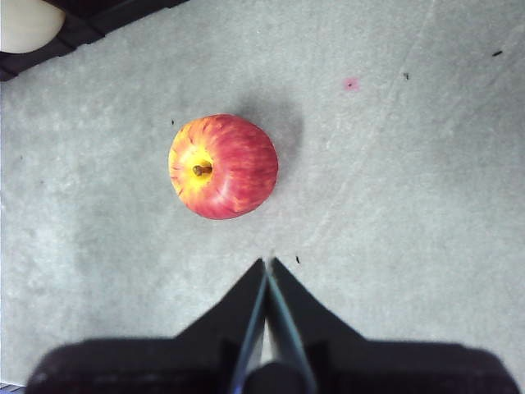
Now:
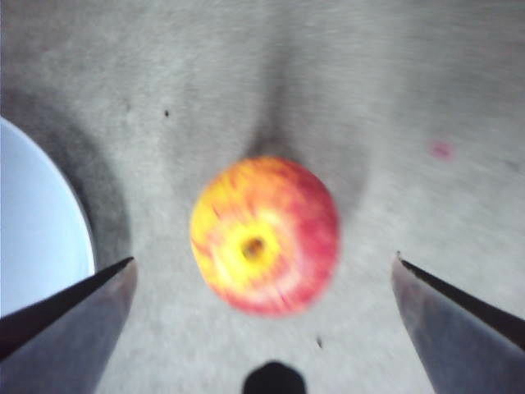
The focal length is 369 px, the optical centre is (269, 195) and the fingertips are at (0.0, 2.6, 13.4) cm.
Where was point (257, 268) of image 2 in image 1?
[204, 180]
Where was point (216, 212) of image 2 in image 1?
[176, 150]
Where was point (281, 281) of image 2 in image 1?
[219, 185]
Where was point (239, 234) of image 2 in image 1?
[191, 161]
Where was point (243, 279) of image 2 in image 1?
[197, 190]
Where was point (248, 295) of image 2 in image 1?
[202, 199]
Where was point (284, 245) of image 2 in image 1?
[214, 158]
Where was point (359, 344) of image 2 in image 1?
[326, 253]
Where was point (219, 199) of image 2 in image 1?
[175, 141]
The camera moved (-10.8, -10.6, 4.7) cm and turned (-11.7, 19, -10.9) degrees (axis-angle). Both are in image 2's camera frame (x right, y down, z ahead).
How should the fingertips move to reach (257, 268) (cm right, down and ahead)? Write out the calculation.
Match in image 1: (204, 180)
Lens distortion: small
Corrected for the turn = (204, 180) rotated by (11.7, -19, 10.9) degrees = (73, 68)
Disparity in y = 68 - 268 = -200 px
Pixels from centre = 68 - 195 = -127 px
Depth = (focal length * move down - pixels from centre * move ahead) / disparity = (369 * (-10.6) - (-127) * 4.7) / (-200) = (-3911.4 - (-596.9)) / (-200) = -3314.5 / (-200) = 16.6 cm
Right of the camera = (x - centre x) * depth / focal length = (257 - 269) * 16.6 / 369 = -0.5 cm
Down from the camera = (y - centre y) * depth / focal length = (268 - 195) * 16.6 / 369 = 3.3 cm
Offset = (right, down, depth) - fingertips = (-0.5, 3.3, 16.6) - (0.0, 2.6, 13.4) = (-0.5, 0.7, 3.2) cm
Between the fingers? no
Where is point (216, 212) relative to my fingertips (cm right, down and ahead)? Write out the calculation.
Match in image 1: (176, 150)
Lens distortion: small
Corrected for the turn = (176, 150) rotated by (11.7, -19, 10.9) degrees = (39, 22)
Disparity in y = 22 - 212 = -190 px
Pixels from centre = 22 - 195 = -173 px
Depth = (focal length * move down - pixels from centre * move ahead) / disparity = (369 * (-10.6) - (-173) * 4.7) / (-190) = (-3911.4 - (-813.1)) / (-190) = -3098.3 / (-190) = 16.3 cm
Right of the camera = (x - centre x) * depth / focal length = (216 - 269) * 16.3 / 369 = -2.3 cm
Down from the camera = (y - centre y) * depth / focal length = (212 - 195) * 16.3 / 369 = 0.8 cm
Offset = (right, down, depth) - fingertips = (-2.3, 0.8, 16.3) - (0.0, 2.6, 13.4) = (-2.3, -1.8, 2.9) cm
Between the fingers? no
